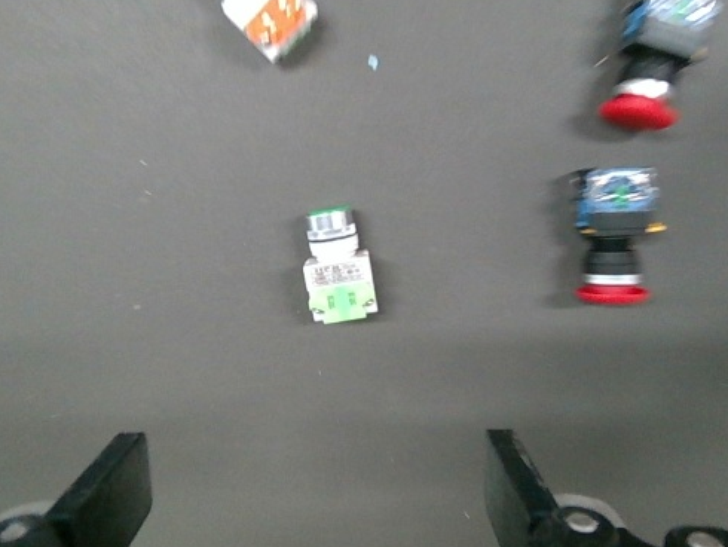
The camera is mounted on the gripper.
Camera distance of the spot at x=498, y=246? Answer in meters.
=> approximately 0.343 metres
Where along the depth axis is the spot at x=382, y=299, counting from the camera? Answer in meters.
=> approximately 0.348 metres
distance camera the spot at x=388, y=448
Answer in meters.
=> approximately 0.366 metres
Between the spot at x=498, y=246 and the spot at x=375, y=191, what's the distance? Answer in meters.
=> approximately 0.080 metres
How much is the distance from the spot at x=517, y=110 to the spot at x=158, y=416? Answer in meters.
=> approximately 0.285 metres
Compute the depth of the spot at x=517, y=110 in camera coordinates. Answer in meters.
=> approximately 0.328 metres
